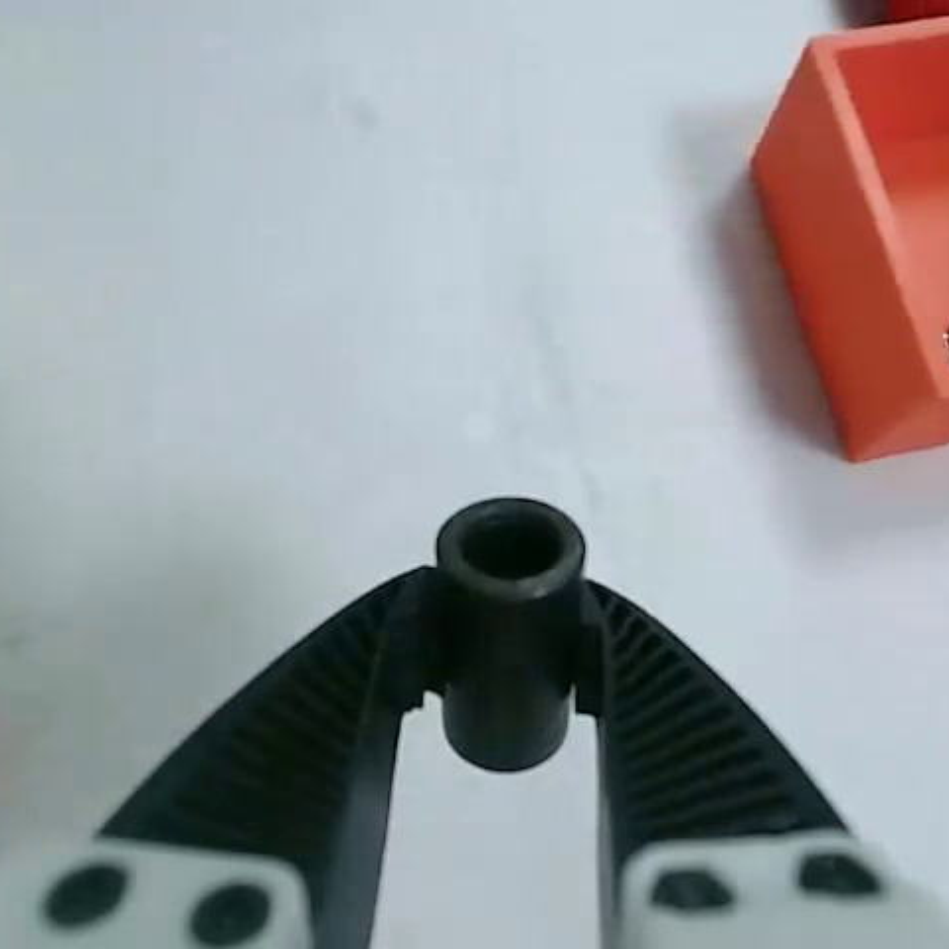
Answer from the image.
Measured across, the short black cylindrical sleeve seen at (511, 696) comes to 20 mm.
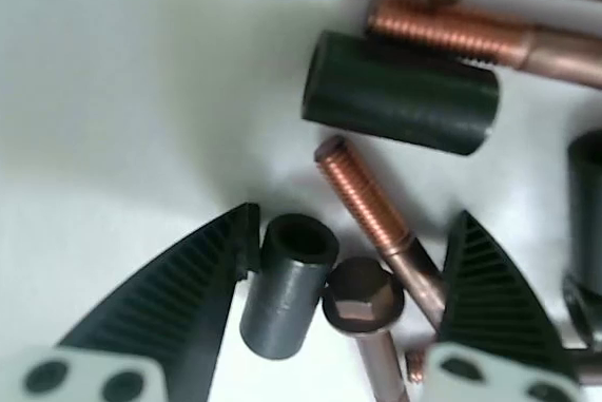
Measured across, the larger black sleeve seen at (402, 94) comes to 20 mm.
